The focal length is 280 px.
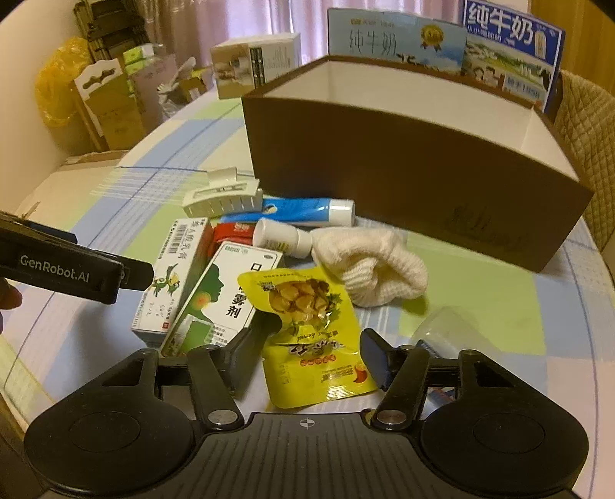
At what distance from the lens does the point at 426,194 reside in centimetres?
23.9

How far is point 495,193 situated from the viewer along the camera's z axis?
20.3cm

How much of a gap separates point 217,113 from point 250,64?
0.131 m

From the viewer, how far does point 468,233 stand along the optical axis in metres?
0.248

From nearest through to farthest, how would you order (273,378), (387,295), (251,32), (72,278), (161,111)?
(72,278), (273,378), (387,295), (161,111), (251,32)

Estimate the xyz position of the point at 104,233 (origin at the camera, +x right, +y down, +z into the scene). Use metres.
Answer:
(-0.262, -0.041, 0.304)

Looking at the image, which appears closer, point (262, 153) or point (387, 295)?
point (387, 295)

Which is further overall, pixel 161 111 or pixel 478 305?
pixel 161 111

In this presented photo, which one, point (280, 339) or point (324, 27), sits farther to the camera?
point (324, 27)

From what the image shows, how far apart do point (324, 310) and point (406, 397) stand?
0.469ft

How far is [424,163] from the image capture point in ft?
0.711

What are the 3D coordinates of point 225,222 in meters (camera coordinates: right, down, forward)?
(-0.087, -0.047, 0.297)

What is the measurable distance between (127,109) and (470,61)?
3.994 ft

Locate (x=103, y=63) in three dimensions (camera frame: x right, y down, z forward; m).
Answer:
(-1.054, -1.048, 0.918)

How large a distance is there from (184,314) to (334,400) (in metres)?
0.122

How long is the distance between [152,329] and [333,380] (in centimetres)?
13.8

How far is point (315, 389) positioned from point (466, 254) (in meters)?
0.197

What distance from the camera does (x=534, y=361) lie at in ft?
0.589

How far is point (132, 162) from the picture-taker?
0.418 metres

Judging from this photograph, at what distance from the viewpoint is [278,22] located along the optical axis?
42.70 inches

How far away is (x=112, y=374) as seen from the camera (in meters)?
0.066

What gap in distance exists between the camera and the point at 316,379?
0.186 meters

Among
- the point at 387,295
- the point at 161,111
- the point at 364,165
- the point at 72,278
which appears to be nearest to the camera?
the point at 72,278
